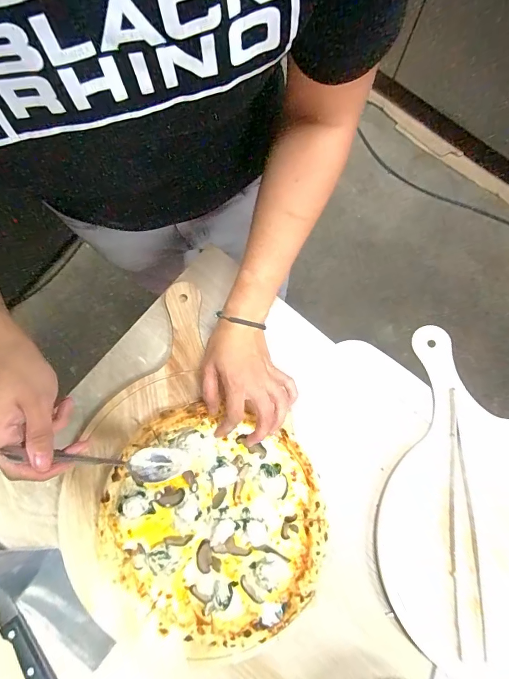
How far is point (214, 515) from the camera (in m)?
0.424
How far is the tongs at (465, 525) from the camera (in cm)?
43.3
